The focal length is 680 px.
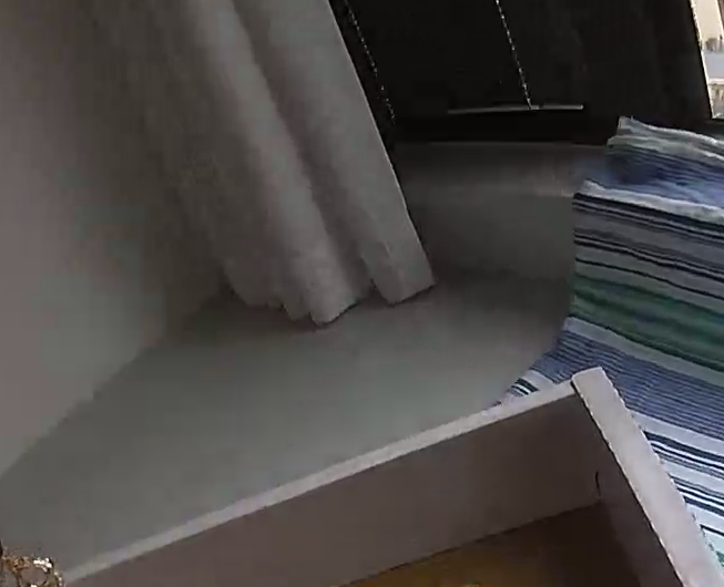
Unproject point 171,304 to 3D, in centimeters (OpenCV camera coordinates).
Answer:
(-28.2, 0.8, 98.4)

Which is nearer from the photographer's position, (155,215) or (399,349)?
(399,349)

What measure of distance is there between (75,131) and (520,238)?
60.6cm

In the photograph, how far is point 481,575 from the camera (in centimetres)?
39.8

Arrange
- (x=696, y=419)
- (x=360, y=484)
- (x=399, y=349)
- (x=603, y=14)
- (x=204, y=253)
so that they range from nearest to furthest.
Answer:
(x=360, y=484)
(x=696, y=419)
(x=603, y=14)
(x=399, y=349)
(x=204, y=253)

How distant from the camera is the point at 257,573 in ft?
1.387

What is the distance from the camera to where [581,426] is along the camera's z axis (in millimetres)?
377

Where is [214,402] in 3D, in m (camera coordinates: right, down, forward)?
(-0.166, 0.117, 0.746)

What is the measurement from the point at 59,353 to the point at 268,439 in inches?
16.97

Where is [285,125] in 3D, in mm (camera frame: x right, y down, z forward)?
(-82, -176, 696)

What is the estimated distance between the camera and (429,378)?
2.019 feet

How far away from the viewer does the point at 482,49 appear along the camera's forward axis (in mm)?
727

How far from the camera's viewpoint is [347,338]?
74.0cm

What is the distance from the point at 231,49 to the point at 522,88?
31.2 cm

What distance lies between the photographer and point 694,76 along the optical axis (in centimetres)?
54.6

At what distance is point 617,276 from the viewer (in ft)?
1.759

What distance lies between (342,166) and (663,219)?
0.331 meters

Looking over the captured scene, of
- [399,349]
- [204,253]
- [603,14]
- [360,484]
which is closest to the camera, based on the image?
[360,484]

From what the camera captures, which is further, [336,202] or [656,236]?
[336,202]

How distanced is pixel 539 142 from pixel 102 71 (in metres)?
0.584

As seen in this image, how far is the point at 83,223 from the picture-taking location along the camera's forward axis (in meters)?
0.889

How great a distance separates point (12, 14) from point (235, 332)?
1.782 feet

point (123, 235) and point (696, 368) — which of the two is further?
point (123, 235)
